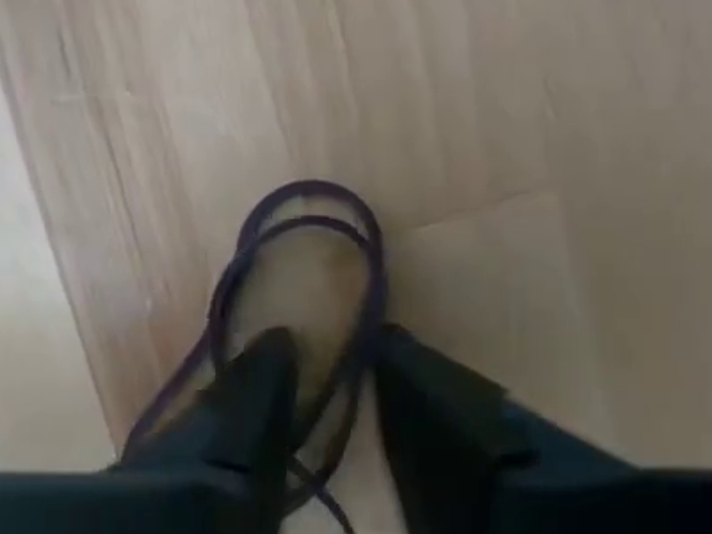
How far does the camera sit from the point at <403, 45>? Reply in plain English.
The distance from the camera to the point at <403, 45> is 3.8 in.
How far does the camera sit from the point at <515, 184>? Reply in plain English.
The distance from the camera to the point at <515, 184> is 4.0 in.
How far does the camera sit from the point at <159, 155>? Reply in plain English.
The distance from the camera to the point at <159, 155> is 3.5 in.
How far does the camera sit from the point at <431, 70>? Reply in plain English.
The distance from the camera to the point at <431, 70> is 3.8 in.
